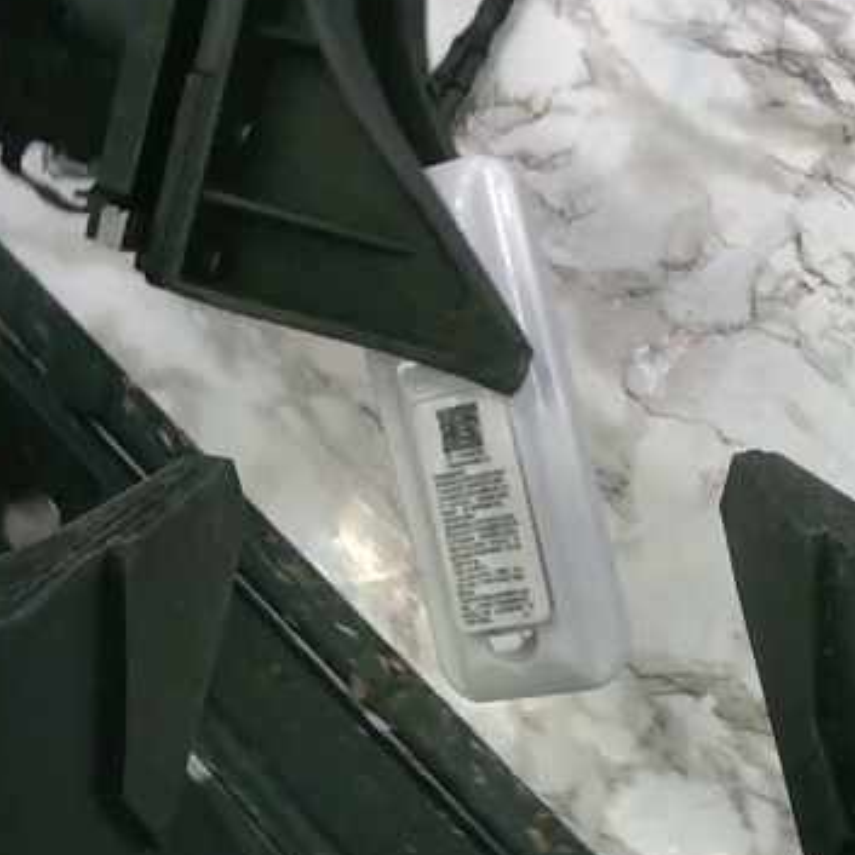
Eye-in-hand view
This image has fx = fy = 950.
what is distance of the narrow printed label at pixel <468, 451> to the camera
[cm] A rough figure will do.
about 22 cm
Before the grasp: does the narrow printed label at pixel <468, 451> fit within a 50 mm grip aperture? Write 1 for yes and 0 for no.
1
